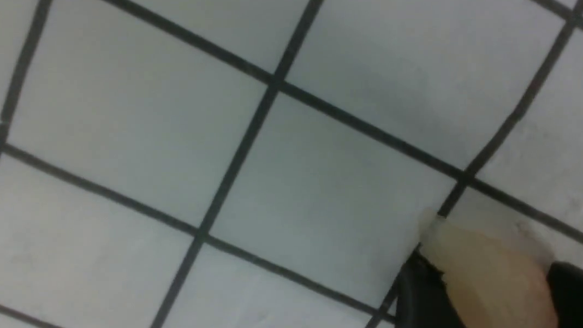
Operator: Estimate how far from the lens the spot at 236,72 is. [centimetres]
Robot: 10.6
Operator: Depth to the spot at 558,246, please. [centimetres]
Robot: 11.8
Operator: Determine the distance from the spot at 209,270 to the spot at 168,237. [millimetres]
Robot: 13
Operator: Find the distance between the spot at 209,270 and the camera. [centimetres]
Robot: 11.8
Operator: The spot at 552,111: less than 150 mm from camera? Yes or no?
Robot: yes
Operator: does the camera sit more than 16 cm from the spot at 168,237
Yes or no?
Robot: no
